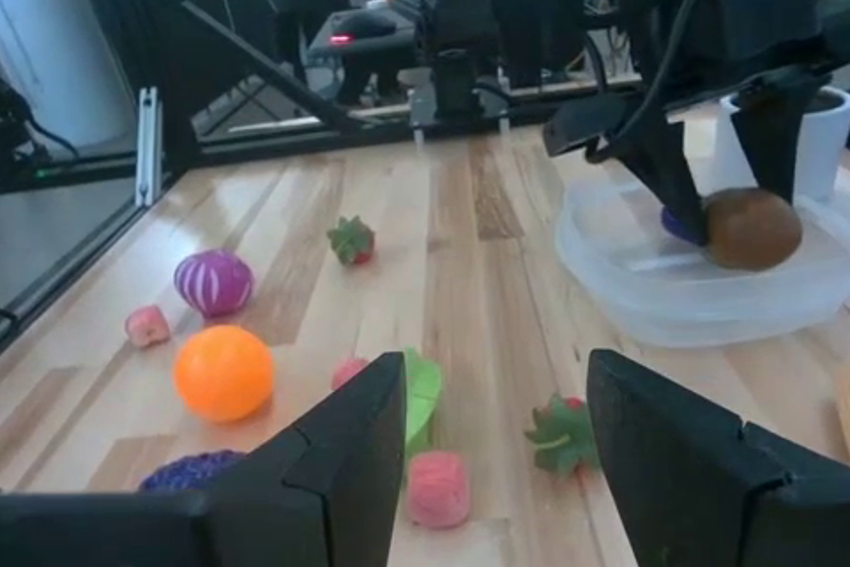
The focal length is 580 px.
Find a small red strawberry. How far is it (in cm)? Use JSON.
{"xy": [354, 235], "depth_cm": 45.9}
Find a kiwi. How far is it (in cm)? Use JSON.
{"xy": [750, 216], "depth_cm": 31.4}
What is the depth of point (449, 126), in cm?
70.6
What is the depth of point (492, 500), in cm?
26.2
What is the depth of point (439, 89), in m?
0.721
